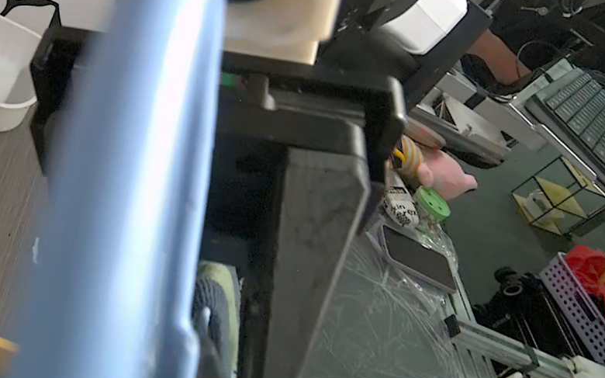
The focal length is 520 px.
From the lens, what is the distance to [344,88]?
5.57 inches

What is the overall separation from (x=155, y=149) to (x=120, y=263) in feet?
0.043

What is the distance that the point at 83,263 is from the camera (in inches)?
2.20

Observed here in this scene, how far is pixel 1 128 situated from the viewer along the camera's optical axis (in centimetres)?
63.1

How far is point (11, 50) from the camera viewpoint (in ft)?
2.271

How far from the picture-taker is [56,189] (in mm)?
61

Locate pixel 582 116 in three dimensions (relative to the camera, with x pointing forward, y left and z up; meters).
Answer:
(0.800, -0.351, 0.099)

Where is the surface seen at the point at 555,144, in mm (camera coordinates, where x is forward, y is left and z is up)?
(743, -294, 60)

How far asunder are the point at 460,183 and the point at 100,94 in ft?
3.757

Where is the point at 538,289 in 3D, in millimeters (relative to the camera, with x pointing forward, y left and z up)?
(1616, -567, -216)

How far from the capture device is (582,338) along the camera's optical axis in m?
1.521

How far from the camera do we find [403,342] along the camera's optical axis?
0.905 metres

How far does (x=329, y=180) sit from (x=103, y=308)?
0.242 feet

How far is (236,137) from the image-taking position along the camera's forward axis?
120 mm

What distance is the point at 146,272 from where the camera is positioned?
0.062 meters
